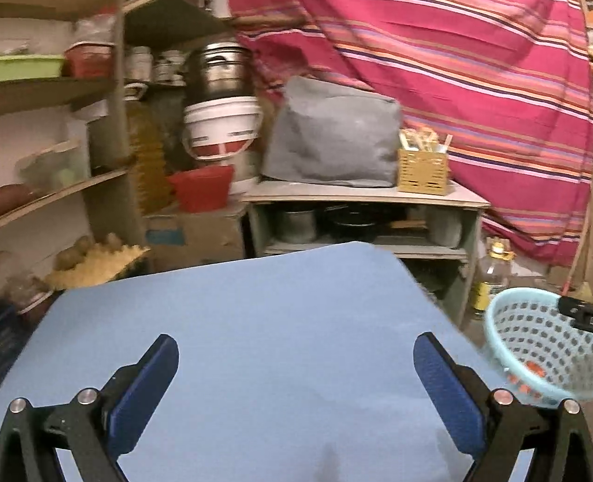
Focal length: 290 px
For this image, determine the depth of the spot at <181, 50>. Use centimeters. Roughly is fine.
~106 centimeters.

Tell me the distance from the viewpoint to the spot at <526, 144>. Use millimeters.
~925 millimeters.

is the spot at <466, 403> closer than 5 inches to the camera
Yep.

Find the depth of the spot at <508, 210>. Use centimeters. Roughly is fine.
~106 centimeters.

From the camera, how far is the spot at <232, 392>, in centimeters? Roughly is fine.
~29 centimeters.

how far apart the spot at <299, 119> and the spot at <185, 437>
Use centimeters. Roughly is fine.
~89 centimeters.

